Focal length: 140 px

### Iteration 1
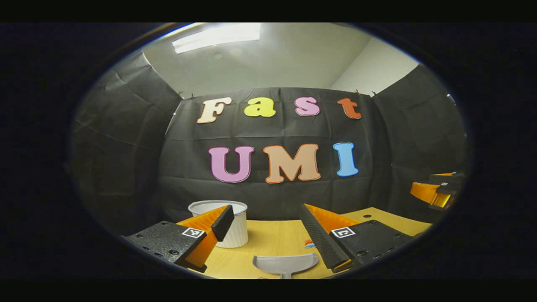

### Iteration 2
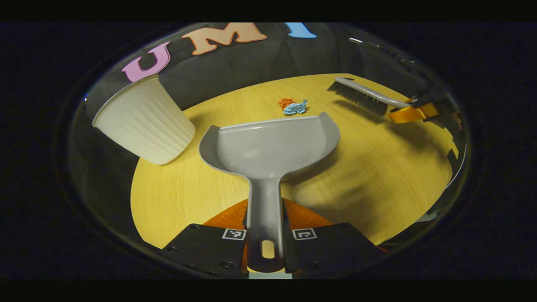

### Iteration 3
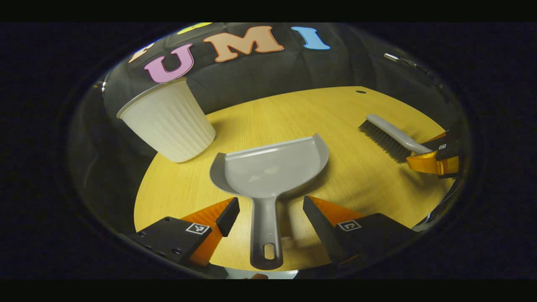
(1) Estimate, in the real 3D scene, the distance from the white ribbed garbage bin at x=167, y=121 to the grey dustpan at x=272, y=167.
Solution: About 23.8 centimeters
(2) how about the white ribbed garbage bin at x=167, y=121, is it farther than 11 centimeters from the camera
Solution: Yes
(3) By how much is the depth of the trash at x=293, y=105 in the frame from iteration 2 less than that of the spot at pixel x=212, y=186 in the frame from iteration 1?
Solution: 28.8 centimeters
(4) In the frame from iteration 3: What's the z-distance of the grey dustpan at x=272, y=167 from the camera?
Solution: About 22.6 centimeters
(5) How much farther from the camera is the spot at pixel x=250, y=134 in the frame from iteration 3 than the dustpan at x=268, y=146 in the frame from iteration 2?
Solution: 12.7 centimeters
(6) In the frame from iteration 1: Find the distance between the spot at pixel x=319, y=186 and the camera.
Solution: About 56.3 centimeters
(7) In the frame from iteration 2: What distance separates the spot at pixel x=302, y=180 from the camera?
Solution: About 18.2 centimeters
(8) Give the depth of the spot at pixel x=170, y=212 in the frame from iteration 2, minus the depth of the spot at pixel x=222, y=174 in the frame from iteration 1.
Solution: -40.3 centimeters
